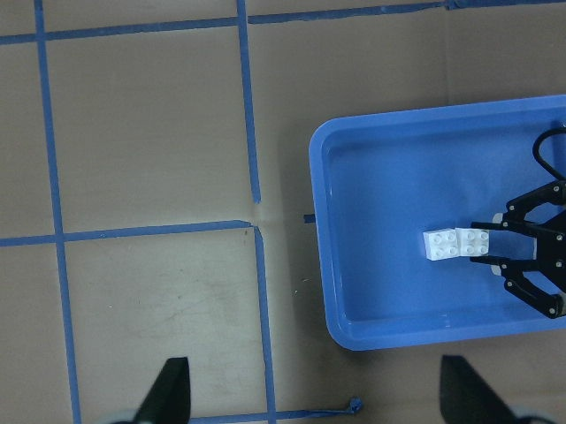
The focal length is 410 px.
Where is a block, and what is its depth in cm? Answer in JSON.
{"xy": [440, 242], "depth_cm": 47.4}
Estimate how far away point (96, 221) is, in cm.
49.6
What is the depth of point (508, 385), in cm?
50.1
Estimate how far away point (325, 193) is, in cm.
44.6
